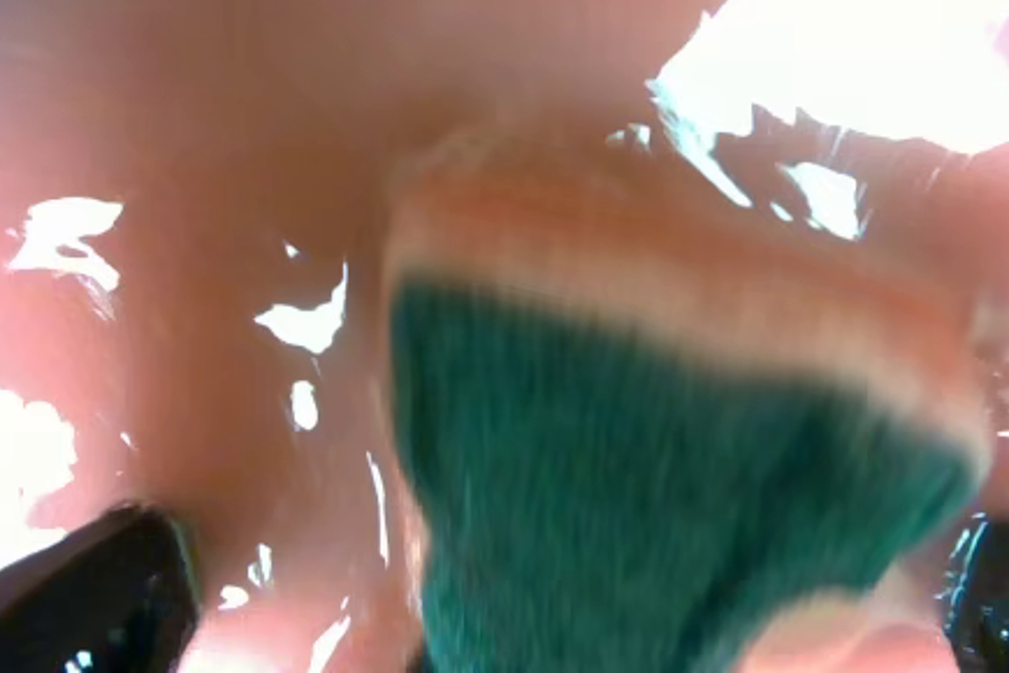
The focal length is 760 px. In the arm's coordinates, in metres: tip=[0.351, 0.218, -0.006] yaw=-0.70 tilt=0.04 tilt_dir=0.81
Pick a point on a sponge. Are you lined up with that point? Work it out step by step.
Sponge: pixel (692, 428)
Where the gripper would land: (565, 524)
Offset right in the image ≈ 0.014 m
Offset up in the image ≈ 0.019 m
Image right, in the arm's axes = (cos(yaw), sin(yaw)) = (cos(-0.70), sin(-0.70)) = (0.765, -0.644)
Image up, in the arm's axes = (-sin(yaw), cos(yaw)) = (0.644, 0.765)
Move = offset right × image right + offset up × image up = 0.014 × (0.765, -0.644) + 0.019 × (0.644, 0.765) = (0.023, 0.006) m
New position = tip + move = (0.351, 0.218) + (0.023, 0.006) = (0.374, 0.224) m
Length of the move = √(0.023² + 0.006²) = 0.024 m
Lined up (within 0.02 m)? 0.024 ≥ 0.02, so no
